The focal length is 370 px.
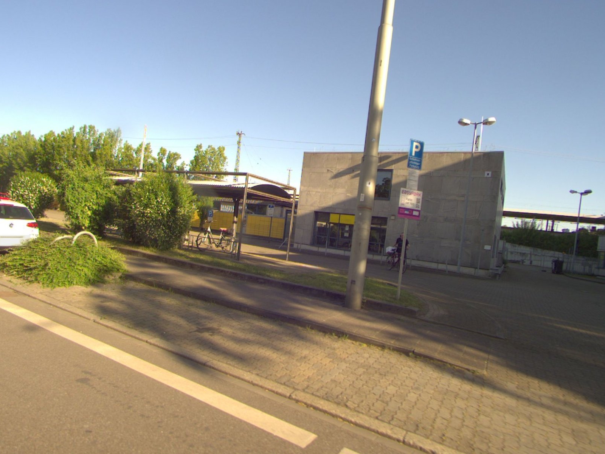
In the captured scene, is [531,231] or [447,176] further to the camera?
[531,231]

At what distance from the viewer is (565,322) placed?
9.14 meters

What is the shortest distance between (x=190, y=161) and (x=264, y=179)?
22886mm

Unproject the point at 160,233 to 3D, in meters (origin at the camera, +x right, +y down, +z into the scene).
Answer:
(-4.35, 0.18, 11.27)

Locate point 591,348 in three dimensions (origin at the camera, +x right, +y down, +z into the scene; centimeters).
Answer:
(501, 204, 670)

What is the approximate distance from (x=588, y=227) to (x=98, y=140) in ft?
254

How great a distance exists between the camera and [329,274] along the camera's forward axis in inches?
455

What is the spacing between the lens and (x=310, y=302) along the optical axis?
24.7 ft

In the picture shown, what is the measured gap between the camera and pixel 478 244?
21.2 meters

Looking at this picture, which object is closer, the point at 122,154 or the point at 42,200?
the point at 42,200

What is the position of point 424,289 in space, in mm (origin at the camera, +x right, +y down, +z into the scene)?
(3712, 1863, 11591)

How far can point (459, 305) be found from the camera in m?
9.36

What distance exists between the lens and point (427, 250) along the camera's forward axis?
22.4 meters

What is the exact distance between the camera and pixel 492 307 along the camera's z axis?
1014 centimetres

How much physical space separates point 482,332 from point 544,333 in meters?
1.75

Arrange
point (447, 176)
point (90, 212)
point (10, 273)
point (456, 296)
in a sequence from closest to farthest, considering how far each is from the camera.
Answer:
point (10, 273)
point (456, 296)
point (90, 212)
point (447, 176)

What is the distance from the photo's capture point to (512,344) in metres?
6.20

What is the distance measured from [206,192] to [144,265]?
17.0 feet

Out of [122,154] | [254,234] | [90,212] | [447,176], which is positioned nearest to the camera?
[90,212]

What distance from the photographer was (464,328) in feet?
22.0

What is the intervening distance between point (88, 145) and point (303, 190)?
31558 mm

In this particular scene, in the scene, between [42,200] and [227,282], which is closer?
[227,282]

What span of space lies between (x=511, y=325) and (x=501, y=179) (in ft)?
50.2
